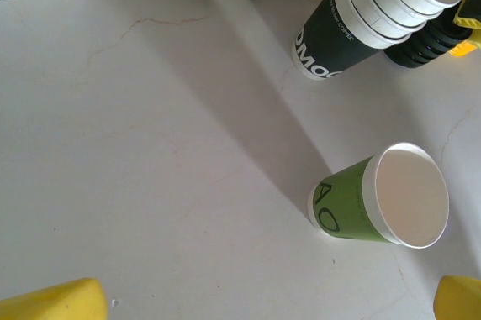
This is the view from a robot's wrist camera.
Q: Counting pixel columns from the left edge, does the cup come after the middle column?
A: Yes.
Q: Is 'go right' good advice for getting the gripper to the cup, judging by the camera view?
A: Yes.
